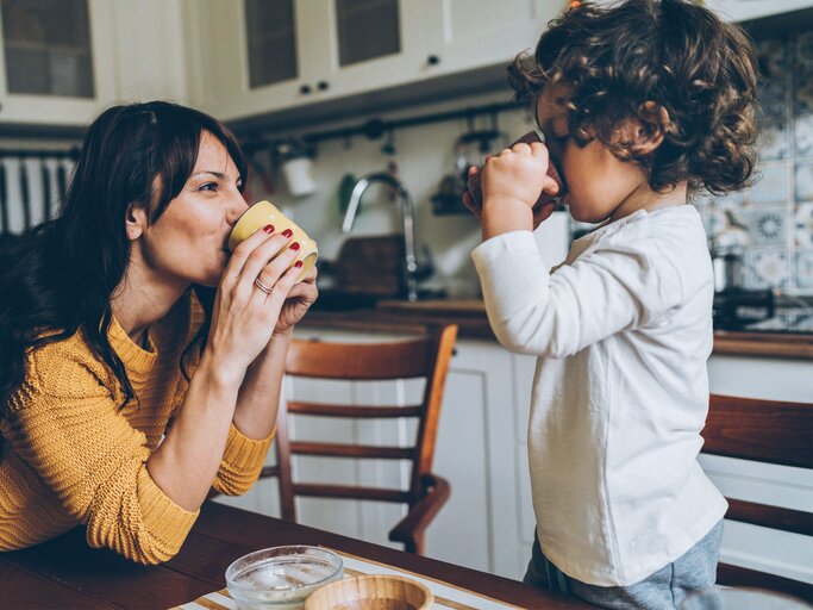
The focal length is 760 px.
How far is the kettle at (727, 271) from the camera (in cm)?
179.8
